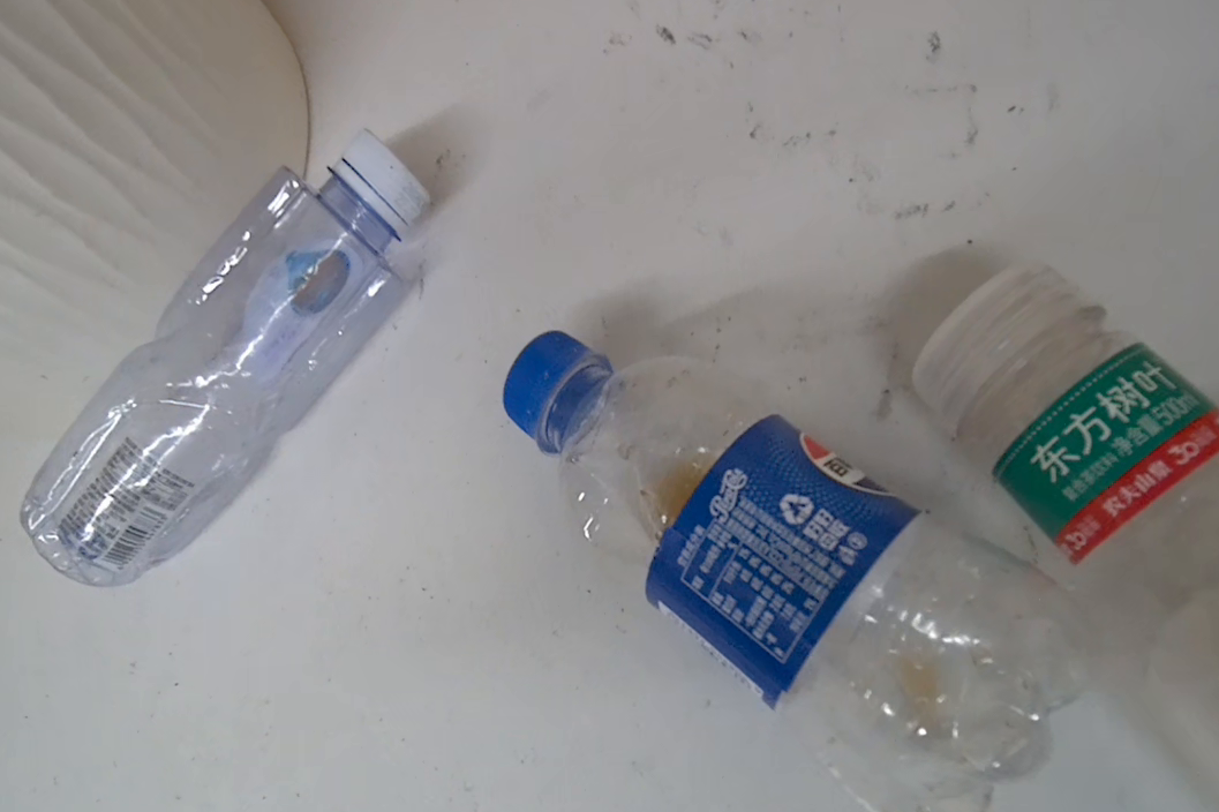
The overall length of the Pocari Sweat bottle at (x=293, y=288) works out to 17.9 cm.
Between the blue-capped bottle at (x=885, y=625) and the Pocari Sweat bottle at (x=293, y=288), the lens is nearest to the blue-capped bottle.
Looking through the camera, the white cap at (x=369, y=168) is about 26.6 cm away.
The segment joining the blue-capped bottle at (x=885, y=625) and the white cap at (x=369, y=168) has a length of 21.4 cm.
